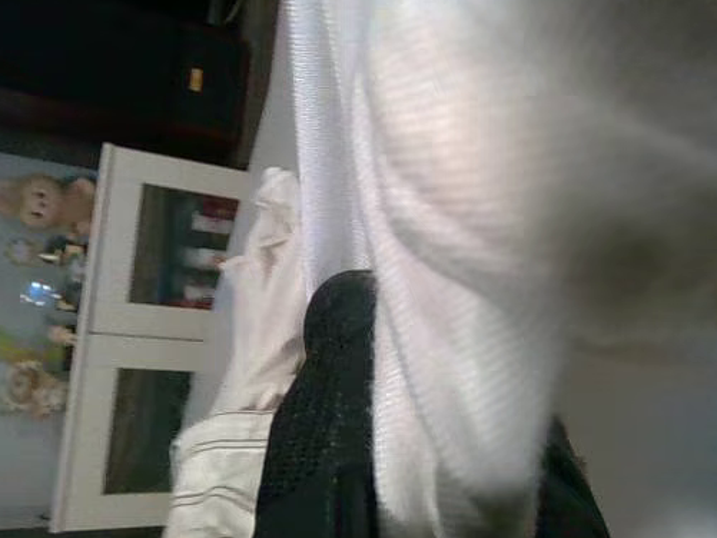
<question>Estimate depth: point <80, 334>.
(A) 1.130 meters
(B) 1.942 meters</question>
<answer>A</answer>
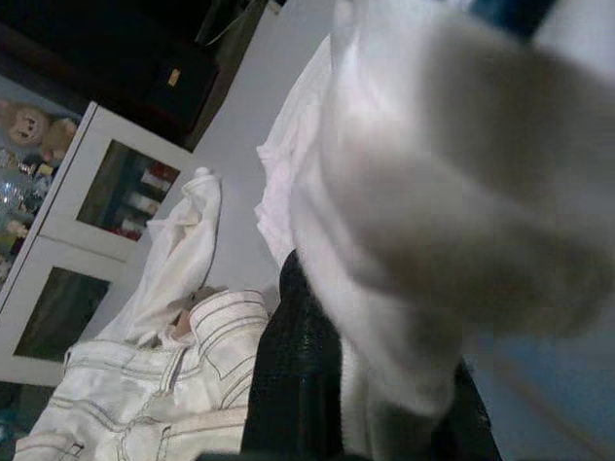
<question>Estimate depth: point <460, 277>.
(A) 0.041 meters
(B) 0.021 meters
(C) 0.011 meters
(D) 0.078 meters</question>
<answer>D</answer>
